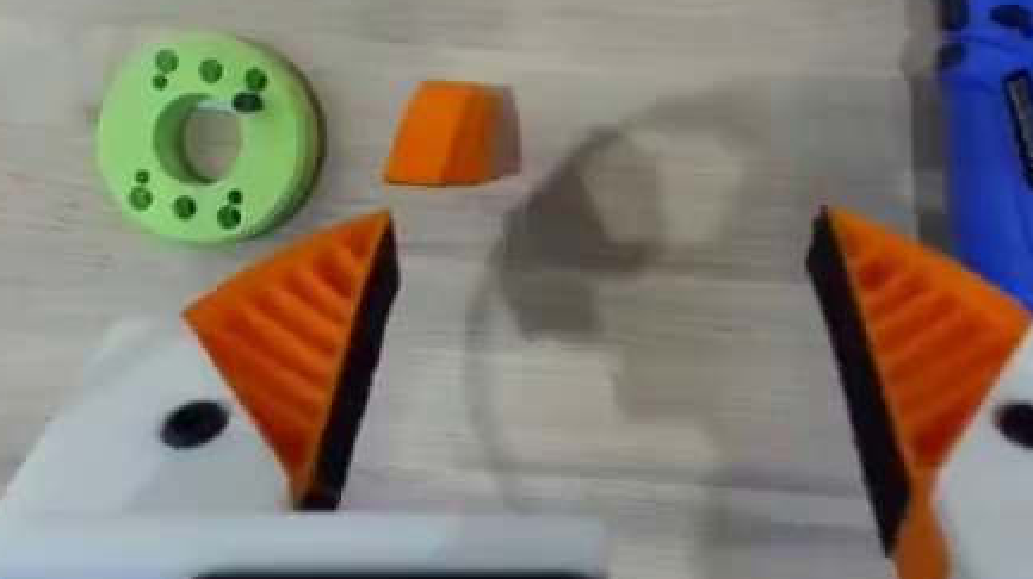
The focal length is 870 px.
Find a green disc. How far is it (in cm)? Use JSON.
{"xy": [201, 70], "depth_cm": 35.9}
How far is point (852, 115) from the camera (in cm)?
36.4
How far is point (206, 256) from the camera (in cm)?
38.0
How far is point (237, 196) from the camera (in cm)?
36.5
